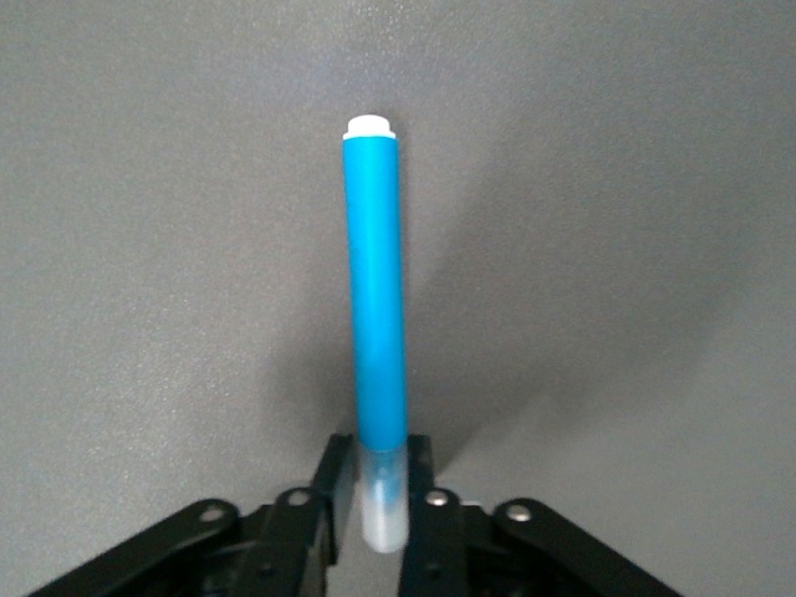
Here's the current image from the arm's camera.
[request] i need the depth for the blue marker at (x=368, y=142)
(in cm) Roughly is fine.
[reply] 13 centimetres
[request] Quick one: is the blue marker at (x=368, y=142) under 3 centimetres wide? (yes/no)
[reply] Yes
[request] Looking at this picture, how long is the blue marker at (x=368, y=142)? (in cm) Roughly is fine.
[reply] 13 centimetres
